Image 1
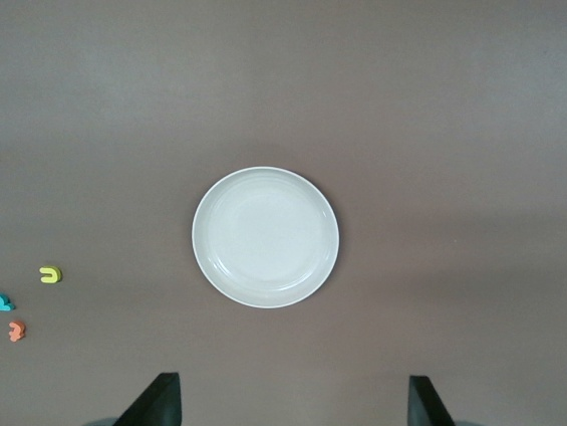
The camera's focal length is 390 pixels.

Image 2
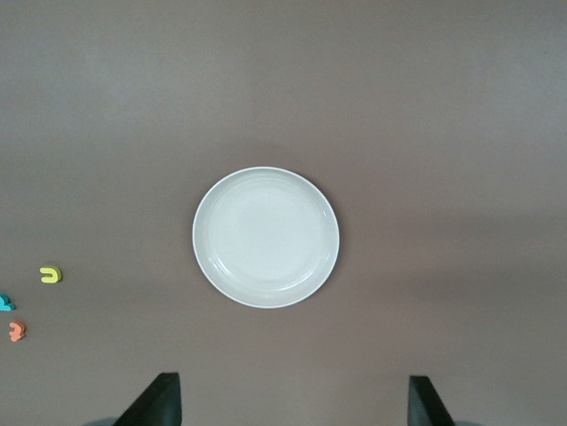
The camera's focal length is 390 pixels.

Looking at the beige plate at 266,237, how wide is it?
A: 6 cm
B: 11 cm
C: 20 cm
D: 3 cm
C

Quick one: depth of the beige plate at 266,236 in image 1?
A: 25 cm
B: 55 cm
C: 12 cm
B

